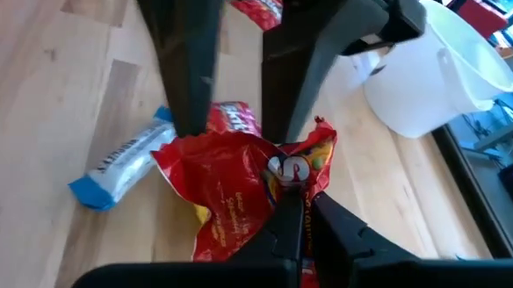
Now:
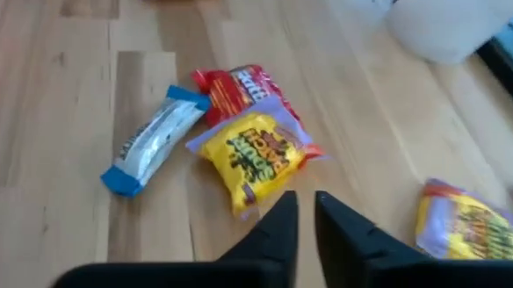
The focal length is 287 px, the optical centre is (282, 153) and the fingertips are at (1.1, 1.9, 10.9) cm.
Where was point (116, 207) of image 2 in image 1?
[79, 219]
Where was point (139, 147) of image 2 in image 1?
[121, 163]
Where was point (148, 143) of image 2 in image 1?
[130, 161]
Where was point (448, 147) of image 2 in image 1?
[397, 210]
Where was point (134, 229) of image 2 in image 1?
[95, 244]
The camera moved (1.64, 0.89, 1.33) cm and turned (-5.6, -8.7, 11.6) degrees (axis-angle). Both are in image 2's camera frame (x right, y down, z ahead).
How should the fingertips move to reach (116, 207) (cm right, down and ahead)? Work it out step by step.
In image 1: (79, 219)
Lens distortion: small
Corrected for the turn = (79, 219) rotated by (5.6, 8.7, -11.6) degrees = (154, 217)
Shift in x = 154 − 116 = 38 px
Pixels from centre = 154 − 282 = -128 px
Depth = (focal length × move right − pixels from centre × move ahead) ÷ shift = (287 × 1.64 − (-128) × 1.33) ÷ 38 = (470.68 − (-170.24)) ÷ 38 = 640.92 ÷ 38 = 16.9 cm
Right of the camera = (x − centre x) × depth ÷ focal length = (116 − 282) × 16.9 ÷ 287 = -9.8 cm
Down from the camera = (y − centre y) × depth ÷ focal length = (207 − 153) × 16.9 ÷ 287 = 3.2 cm
Offset = (right, down, depth) − fingertips = (-9.8, 3.2, 16.9) − (1.1, 1.9, 10.9) = (-10.9, 1.3, 6.0) cm
Between the fingers? no
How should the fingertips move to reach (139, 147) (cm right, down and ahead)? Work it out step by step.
In image 1: (121, 163)
Lens distortion: small
Corrected for the turn = (121, 163) rotated by (5.6, 8.7, -11.6) degrees = (176, 161)
Shift in x = 176 − 139 = 37 px
Pixels from centre = 176 − 282 = -106 px
Depth = (focal length × move right − pixels from centre × move ahead) ÷ shift = (287 × 1.64 − (-106) × 1.33) ÷ 37 = (470.68 − (-140.98)) ÷ 37 = 611.66 ÷ 37 = 16.5 cm
Right of the camera = (x − centre x) × depth ÷ focal length = (139 − 282) × 16.5 ÷ 287 = -8.2 cm
Down from the camera = (y − centre y) × depth ÷ focal length = (147 − 153) × 16.5 ÷ 287 = -0.3 cm
Offset = (right, down, depth) − fingertips = (-8.2, -0.3, 16.5) − (1.1, 1.9, 10.9) = (-9.3, -2.2, 5.6) cm
Between the fingers? no
